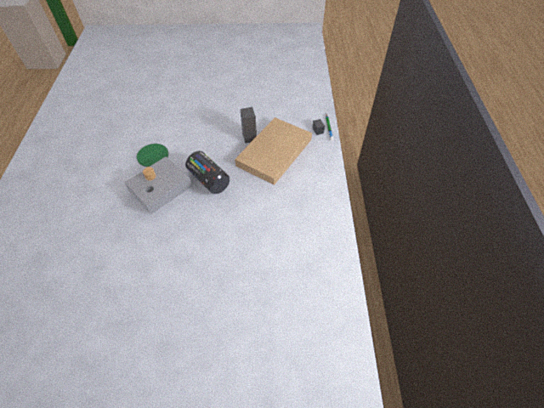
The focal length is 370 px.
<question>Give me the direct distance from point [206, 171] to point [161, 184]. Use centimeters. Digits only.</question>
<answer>13</answer>
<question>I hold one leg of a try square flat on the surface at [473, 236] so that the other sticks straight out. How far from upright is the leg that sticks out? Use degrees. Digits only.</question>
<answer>90</answer>
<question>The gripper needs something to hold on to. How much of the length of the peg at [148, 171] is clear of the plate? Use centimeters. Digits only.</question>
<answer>2</answer>
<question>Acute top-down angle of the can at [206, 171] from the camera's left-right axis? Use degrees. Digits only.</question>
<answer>48</answer>
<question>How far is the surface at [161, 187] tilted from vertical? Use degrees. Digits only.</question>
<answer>90</answer>
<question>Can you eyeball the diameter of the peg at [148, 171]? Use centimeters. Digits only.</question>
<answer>3</answer>
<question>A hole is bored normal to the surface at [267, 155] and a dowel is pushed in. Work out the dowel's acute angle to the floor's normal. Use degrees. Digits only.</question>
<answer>0</answer>
